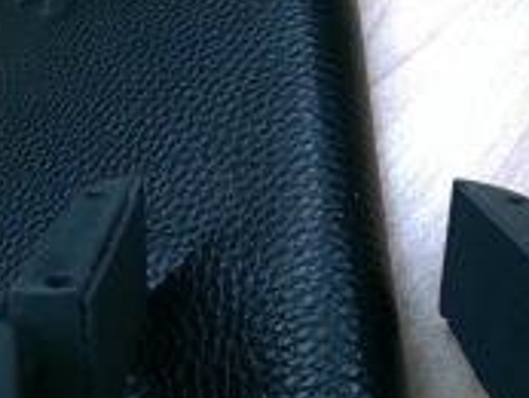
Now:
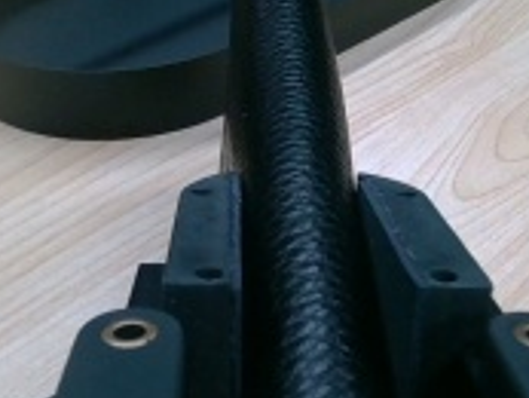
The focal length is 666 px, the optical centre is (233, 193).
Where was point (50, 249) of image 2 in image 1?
out of view
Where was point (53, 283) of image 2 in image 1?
out of view
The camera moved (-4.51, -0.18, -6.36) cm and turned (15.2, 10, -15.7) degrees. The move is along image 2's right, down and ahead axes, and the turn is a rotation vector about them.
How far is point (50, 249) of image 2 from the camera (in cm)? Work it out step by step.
Same point in image 1: out of view, so can't triangulate
Estimated depth ~ 21.6 cm
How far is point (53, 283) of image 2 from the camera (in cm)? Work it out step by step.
Same point in image 1: out of view, so can't triangulate
Estimated depth ~ 20.5 cm
